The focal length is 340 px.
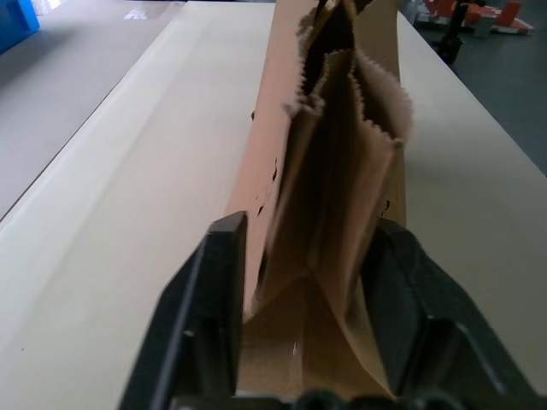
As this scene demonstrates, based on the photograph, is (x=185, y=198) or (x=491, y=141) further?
(x=491, y=141)

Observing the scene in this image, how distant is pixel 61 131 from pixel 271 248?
26.8 centimetres

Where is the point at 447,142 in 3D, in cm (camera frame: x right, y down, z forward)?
(14.1, -5.4, 27.2)

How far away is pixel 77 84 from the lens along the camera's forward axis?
0.337m

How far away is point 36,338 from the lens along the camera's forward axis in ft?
0.495

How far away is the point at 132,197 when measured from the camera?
0.221 m

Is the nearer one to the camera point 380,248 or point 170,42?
point 380,248

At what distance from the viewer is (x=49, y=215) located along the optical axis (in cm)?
20.8

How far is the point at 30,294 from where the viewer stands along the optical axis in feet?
0.549

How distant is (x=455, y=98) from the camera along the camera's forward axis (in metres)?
0.327

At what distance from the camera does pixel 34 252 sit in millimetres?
187

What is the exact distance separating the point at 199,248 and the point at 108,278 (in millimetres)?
126

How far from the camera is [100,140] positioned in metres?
0.266

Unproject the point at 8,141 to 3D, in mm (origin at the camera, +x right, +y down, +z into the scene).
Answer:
(-210, -53, 263)

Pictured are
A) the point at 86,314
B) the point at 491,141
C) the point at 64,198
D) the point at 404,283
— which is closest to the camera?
the point at 404,283

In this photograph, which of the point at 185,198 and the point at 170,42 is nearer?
the point at 185,198

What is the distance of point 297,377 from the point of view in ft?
0.445

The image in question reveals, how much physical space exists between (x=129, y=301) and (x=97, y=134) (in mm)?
167

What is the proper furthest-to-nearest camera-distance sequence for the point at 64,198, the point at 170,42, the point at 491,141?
the point at 170,42, the point at 491,141, the point at 64,198

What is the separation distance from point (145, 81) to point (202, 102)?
0.256 ft

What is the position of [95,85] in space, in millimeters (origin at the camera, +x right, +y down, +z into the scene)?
(-179, -123, 335)

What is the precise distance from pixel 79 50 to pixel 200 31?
0.155 m

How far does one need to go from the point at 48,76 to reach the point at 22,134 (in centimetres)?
11.8
